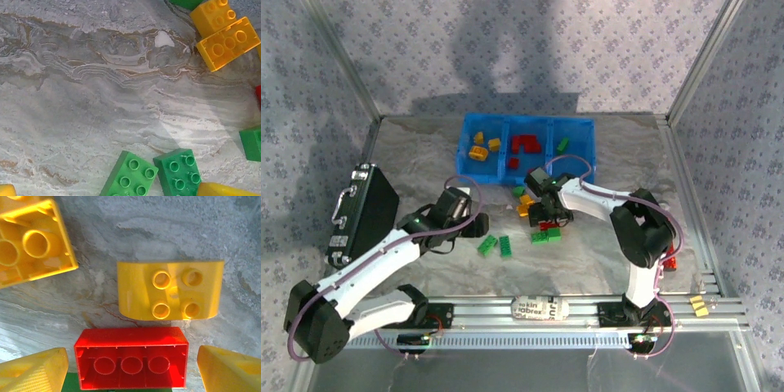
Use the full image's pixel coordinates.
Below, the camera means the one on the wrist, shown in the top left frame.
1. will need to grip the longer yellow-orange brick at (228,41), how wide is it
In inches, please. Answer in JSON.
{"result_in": 1.2}
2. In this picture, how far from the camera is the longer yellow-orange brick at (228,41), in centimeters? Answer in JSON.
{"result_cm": 22.7}
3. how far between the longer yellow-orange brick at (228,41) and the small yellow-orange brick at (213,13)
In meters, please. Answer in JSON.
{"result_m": 0.032}
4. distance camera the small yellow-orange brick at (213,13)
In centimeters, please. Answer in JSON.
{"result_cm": 22.7}
